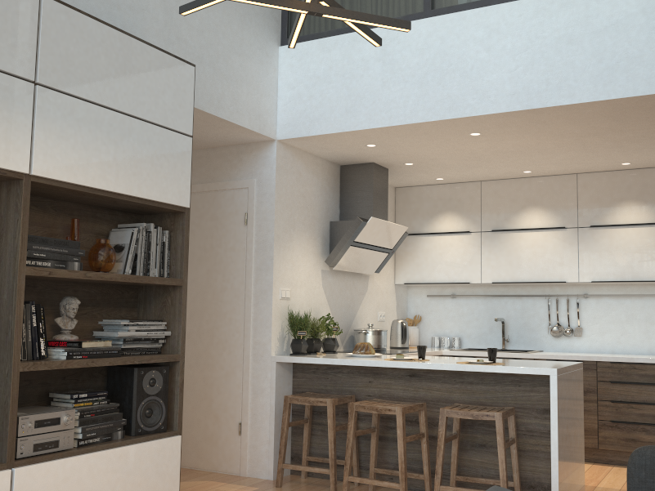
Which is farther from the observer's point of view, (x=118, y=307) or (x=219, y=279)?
(x=219, y=279)

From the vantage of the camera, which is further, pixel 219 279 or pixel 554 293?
pixel 554 293

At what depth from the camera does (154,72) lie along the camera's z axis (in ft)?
12.1

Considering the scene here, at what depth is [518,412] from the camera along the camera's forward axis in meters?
4.44

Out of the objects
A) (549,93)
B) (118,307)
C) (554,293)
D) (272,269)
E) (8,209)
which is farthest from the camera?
(554,293)

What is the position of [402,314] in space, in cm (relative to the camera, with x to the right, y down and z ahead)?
(74, 68, 712)

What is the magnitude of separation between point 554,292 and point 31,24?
4963 millimetres

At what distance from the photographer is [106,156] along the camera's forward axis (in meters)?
3.40

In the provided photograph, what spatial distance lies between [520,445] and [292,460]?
5.48ft

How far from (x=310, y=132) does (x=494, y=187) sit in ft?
7.22

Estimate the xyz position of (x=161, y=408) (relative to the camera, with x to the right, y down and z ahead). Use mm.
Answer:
(-843, 827, 3717)

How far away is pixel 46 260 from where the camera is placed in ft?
10.4

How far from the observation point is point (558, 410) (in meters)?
4.14

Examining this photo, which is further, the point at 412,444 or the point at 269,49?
the point at 269,49

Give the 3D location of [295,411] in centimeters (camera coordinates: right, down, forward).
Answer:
(-23, 120, 523)

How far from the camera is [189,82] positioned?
12.9 ft

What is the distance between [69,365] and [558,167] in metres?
4.31

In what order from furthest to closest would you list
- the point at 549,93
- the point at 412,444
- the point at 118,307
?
the point at 412,444 → the point at 549,93 → the point at 118,307

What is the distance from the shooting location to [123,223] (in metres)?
3.93

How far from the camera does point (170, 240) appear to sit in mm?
3927

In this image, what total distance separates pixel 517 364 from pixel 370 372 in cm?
103

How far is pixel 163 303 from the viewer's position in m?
3.91

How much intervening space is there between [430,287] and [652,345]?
6.84 feet
